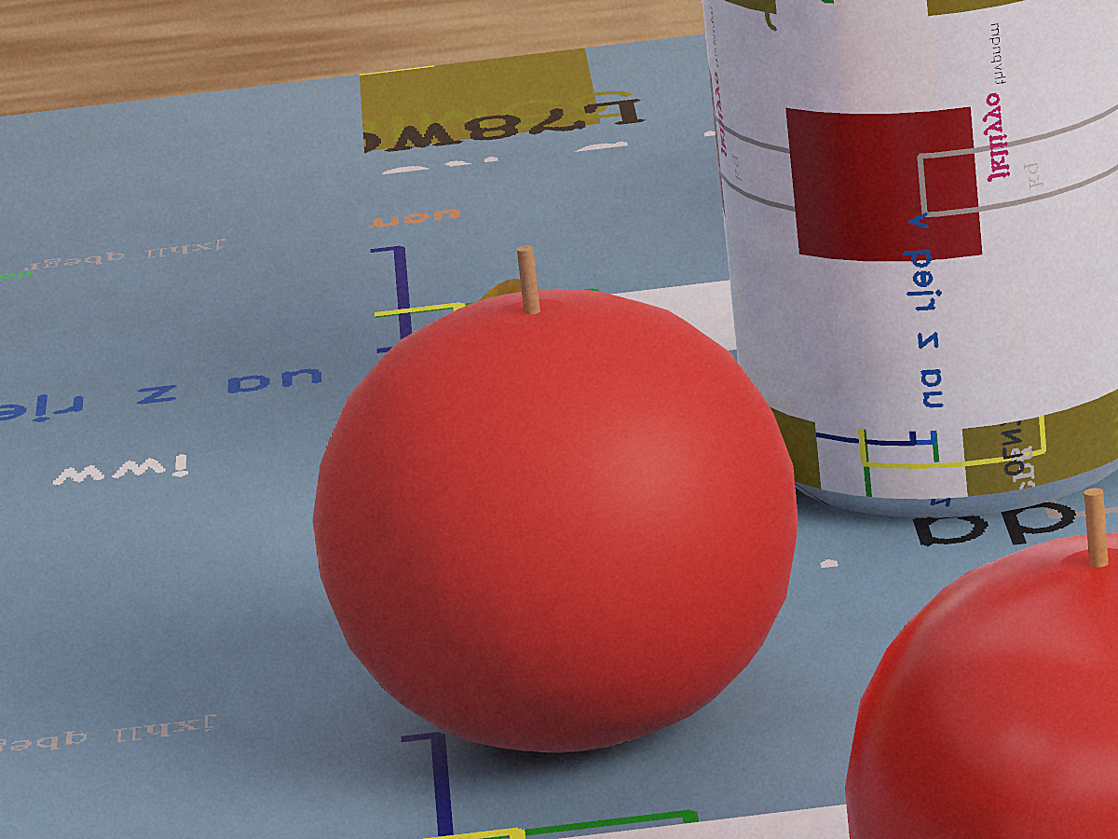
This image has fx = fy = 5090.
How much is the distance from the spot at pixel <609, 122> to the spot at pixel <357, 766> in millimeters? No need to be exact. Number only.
318
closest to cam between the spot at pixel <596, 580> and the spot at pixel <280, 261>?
spot at pixel <596, 580>
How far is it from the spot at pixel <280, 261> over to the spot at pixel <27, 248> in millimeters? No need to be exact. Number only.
59
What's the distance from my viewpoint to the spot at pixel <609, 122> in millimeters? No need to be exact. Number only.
1084
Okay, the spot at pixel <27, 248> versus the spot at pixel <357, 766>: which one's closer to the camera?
spot at pixel <357, 766>
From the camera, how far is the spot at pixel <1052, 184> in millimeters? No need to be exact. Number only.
837
